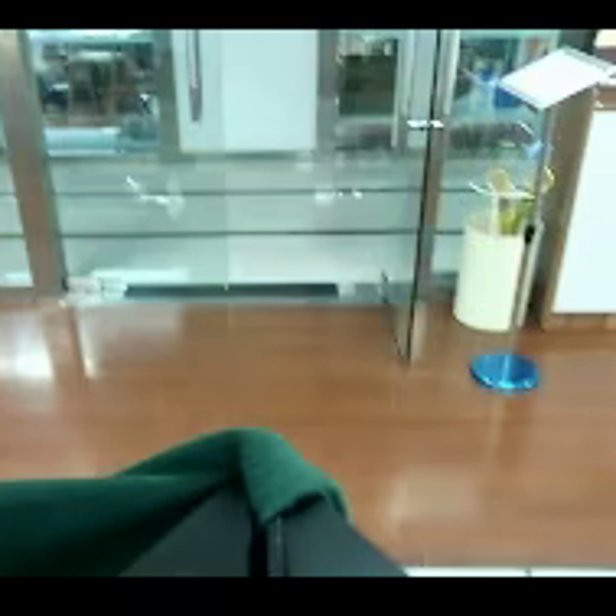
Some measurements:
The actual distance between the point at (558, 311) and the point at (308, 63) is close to 0.62 m.
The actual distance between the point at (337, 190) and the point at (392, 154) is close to 0.12 m.
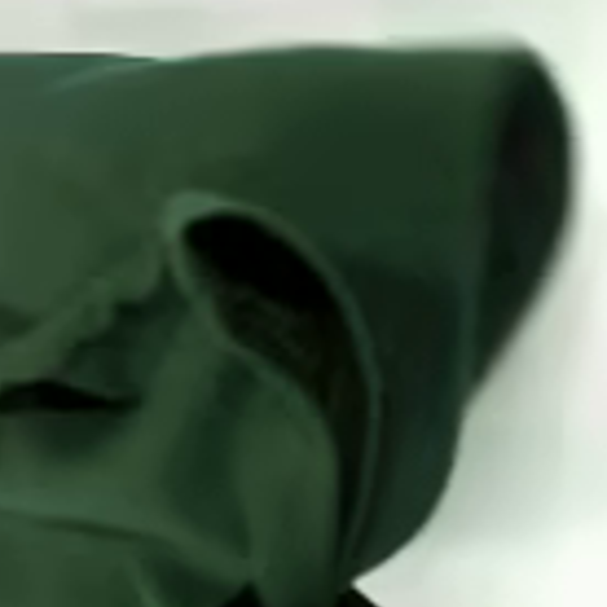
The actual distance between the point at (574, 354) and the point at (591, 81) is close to 0.06 m.
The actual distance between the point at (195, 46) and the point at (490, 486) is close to 0.12 m.
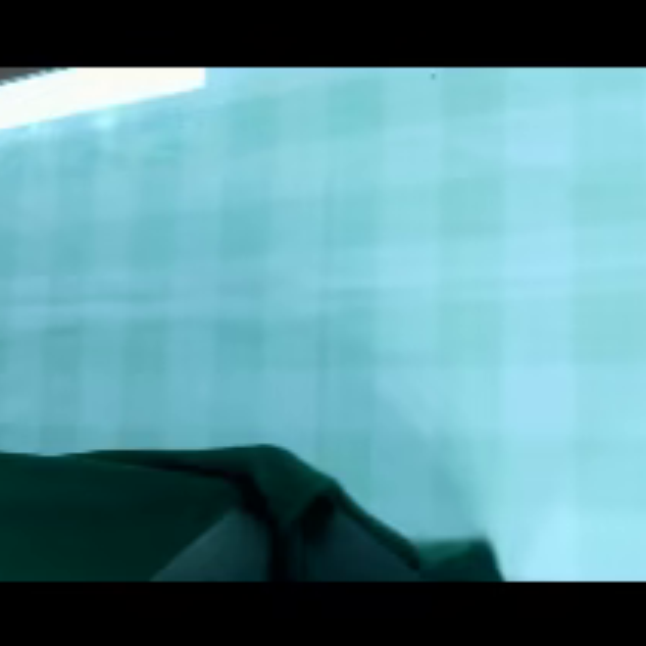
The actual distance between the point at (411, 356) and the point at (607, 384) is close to 0.11 m.
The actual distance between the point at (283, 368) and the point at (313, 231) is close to 0.10 m.
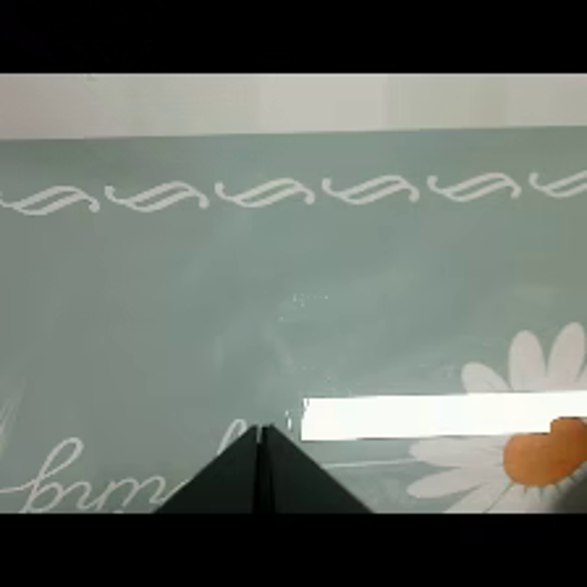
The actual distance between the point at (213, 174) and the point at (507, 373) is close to 0.14 m.
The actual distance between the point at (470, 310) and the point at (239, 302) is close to 0.09 m.
